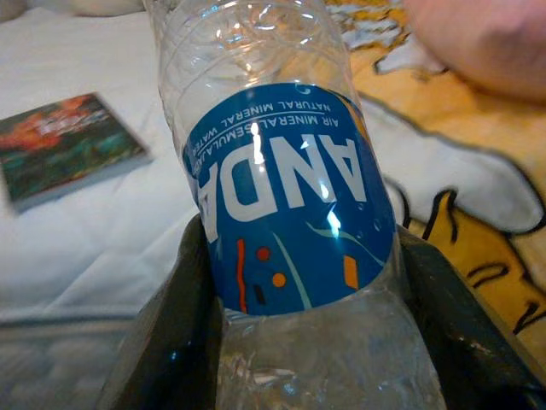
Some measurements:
Measured in 3D, the distance from point (447, 240) to point (18, 378) is 46.0 centimeters.
Measured in 3D, the distance from point (295, 312) to point (481, 41) is 35.5 centimeters.
Measured in 3D, the distance from point (295, 295) to point (529, 224) is 31.4 centimeters.
